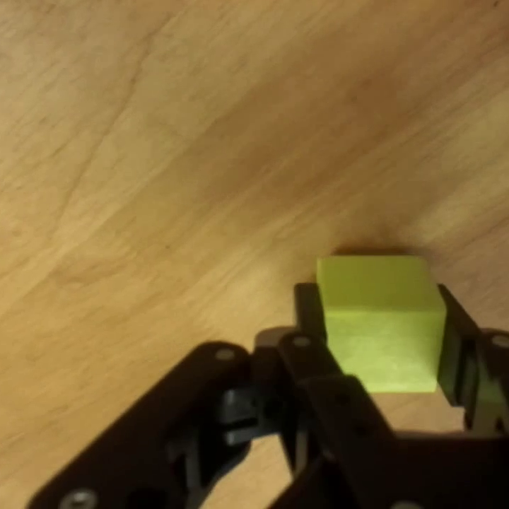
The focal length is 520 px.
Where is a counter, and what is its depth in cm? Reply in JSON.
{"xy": [32, 177], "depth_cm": 16.7}
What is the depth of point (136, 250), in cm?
17.7
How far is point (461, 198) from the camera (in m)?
0.170
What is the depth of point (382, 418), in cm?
9.2
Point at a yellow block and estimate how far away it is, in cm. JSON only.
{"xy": [381, 356], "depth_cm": 15.0}
